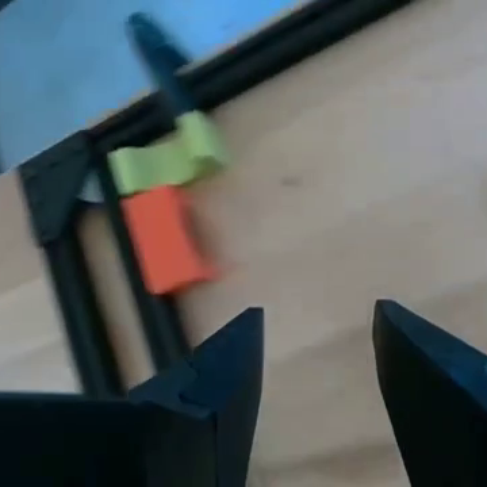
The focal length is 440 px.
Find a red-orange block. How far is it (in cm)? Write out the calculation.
Position in the image: (175, 268)
Edges: (147, 191), (184, 287)
Span in pixels = √((184 - 147)² + (287 - 191)²) = 103 px
Real span ≈ 6.3 cm
Distance from the camera = focal length × real span / span in pixels = 440 × 6.3 / 103 = 26.9 cm
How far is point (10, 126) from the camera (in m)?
1.507
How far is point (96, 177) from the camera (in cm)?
29.4
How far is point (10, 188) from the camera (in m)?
0.341
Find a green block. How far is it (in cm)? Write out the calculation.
Position in the image: (175, 161)
Edges: (115, 178), (217, 135)
Span in pixels = √((217 - 115)² + (178 - 135)²) = 111 px
Real span ≈ 7.1 cm
Distance from the camera = focal length × real span / span in pixels = 440 × 7.1 / 111 = 28.1 cm
